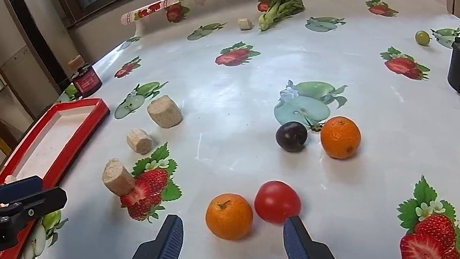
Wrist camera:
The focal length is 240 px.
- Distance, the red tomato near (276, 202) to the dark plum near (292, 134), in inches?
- ~2.8 inches
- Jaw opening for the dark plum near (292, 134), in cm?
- ~2.7 centimetres
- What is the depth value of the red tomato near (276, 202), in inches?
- ~6.6 inches
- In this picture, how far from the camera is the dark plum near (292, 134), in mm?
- ~211 millimetres
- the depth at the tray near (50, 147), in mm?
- ~367 millimetres
